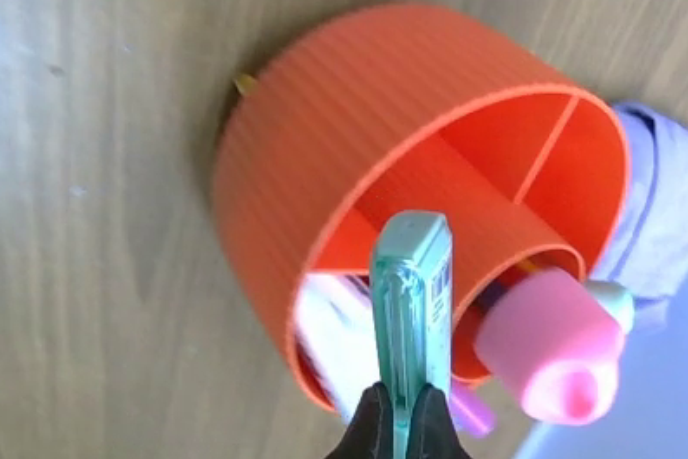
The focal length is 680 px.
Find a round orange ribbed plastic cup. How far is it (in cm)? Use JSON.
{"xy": [402, 106], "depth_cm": 19.9}
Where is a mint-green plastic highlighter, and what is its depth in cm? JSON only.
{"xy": [409, 264], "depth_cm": 12.7}
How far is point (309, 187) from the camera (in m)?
0.200
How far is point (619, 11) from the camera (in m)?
0.343
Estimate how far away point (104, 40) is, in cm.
21.8
